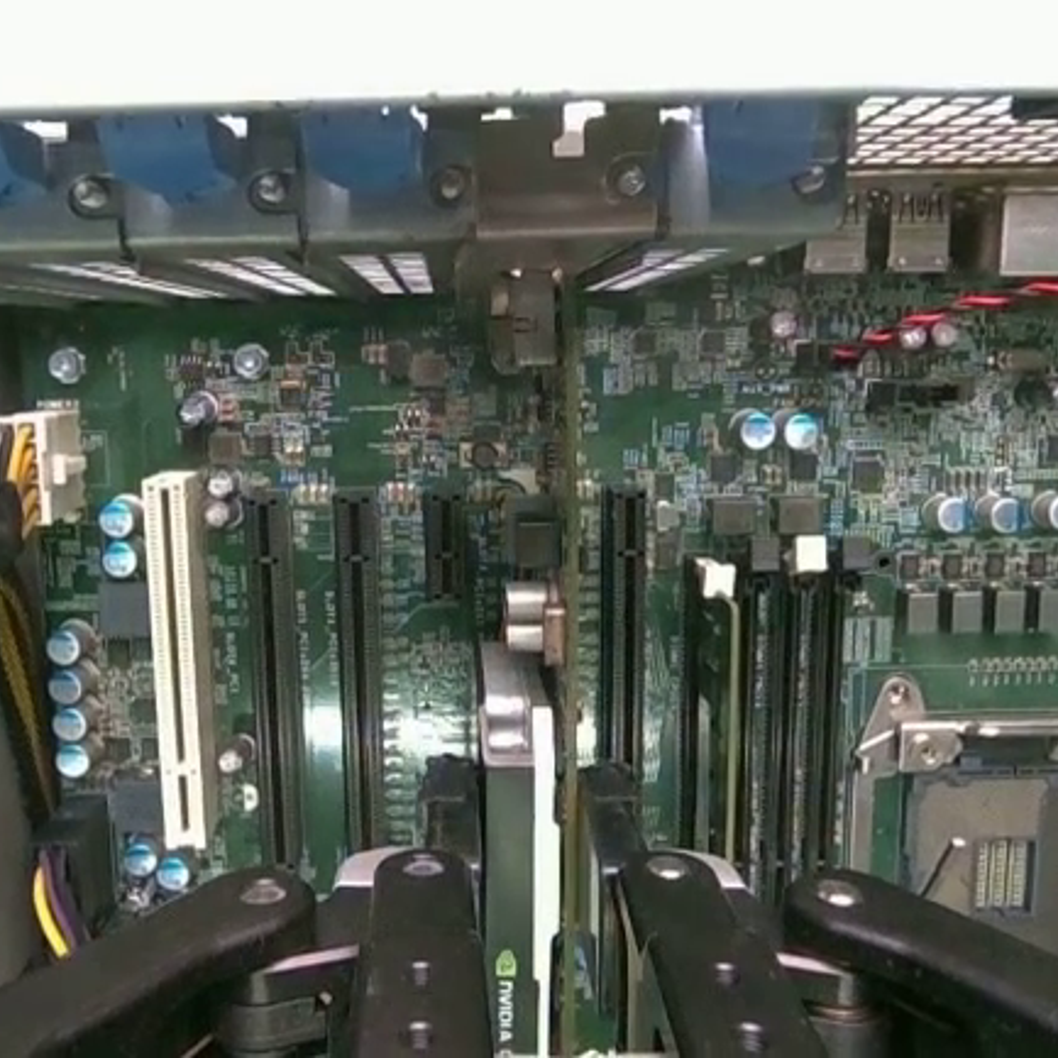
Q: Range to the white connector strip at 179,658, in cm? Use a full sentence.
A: Measured from the camera, the white connector strip at 179,658 is 21.8 cm away.
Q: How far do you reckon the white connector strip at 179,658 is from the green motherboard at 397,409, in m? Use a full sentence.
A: The 3D distance between the white connector strip at 179,658 and the green motherboard at 397,409 comes to 0.075 m.
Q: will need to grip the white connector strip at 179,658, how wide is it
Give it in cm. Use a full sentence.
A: Edge to edge, the white connector strip at 179,658 spans 1.3 cm.
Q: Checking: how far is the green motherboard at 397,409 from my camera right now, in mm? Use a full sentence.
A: Seen from the camera, the green motherboard at 397,409 lies at a depth of 222 mm.
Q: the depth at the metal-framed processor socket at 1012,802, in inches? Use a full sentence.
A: The depth of the metal-framed processor socket at 1012,802 is 9.2 in.
